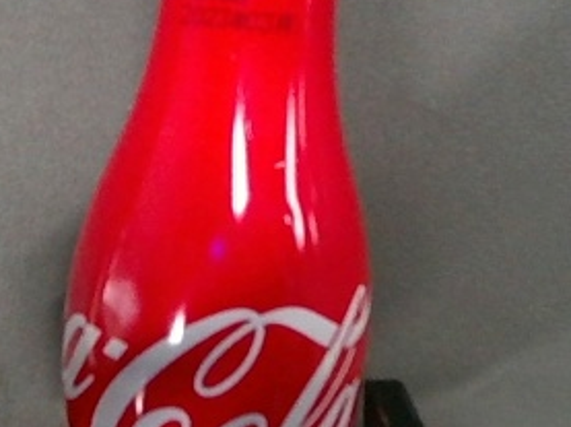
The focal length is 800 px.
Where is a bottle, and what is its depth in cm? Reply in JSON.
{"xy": [215, 341], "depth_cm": 11.1}
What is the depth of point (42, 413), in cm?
16.7
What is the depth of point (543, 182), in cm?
15.7
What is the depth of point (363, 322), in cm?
12.5
